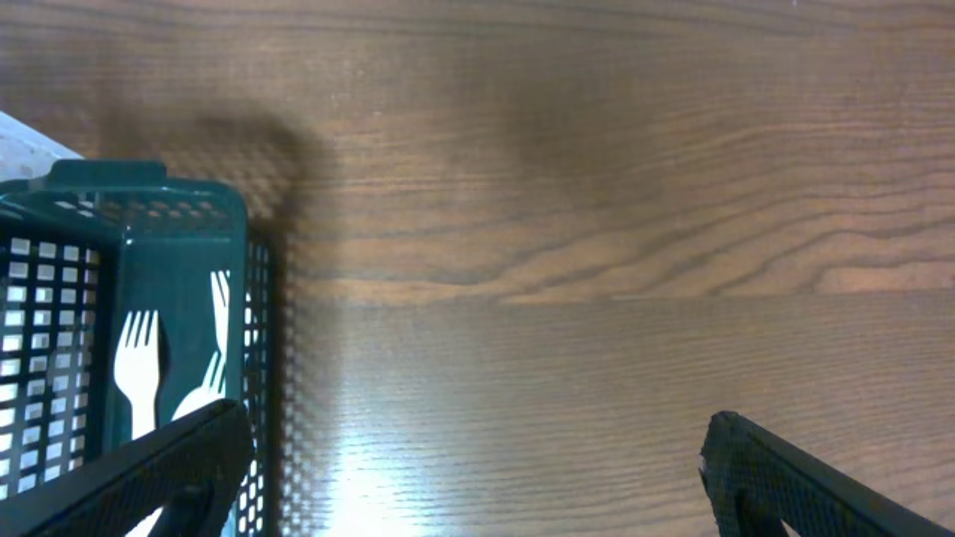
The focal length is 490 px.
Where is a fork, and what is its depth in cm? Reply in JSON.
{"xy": [138, 349], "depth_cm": 30.1}
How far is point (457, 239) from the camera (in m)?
0.33
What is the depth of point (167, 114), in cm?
32.8
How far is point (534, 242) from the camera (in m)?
0.33
